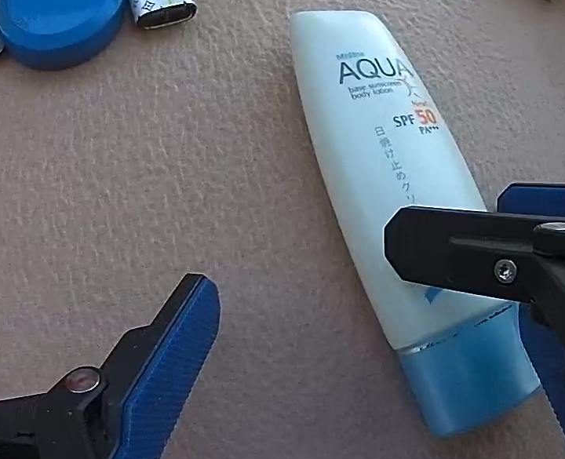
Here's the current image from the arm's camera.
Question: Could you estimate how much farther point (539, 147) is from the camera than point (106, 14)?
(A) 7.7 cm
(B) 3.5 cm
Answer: B

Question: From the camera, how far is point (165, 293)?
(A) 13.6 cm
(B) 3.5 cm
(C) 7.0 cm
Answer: A

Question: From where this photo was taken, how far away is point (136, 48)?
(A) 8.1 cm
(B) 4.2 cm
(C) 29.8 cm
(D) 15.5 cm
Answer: D

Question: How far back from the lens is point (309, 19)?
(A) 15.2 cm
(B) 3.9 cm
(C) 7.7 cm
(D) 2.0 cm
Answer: A

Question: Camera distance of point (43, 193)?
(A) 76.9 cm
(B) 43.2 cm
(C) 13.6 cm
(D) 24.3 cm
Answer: C

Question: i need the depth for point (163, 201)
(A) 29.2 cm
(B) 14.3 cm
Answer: B

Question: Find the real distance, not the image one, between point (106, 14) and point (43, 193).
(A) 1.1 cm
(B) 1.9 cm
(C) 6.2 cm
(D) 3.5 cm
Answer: C

